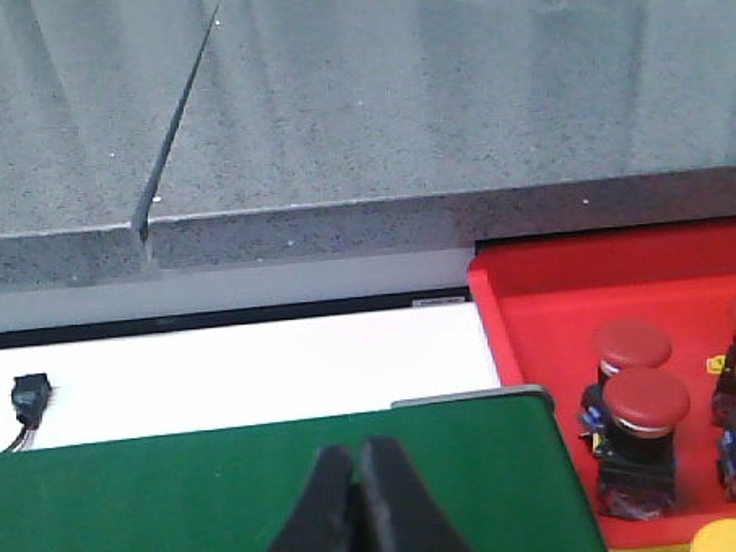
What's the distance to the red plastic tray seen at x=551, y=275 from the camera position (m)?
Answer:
around 0.560 m
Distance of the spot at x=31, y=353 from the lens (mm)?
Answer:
around 561 mm
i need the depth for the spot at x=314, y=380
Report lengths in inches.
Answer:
around 20.3 in
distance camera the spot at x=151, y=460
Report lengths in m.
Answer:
around 0.372 m
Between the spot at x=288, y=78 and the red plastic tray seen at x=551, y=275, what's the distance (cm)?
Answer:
around 29.6 cm
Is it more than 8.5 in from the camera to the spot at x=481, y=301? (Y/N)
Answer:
Y
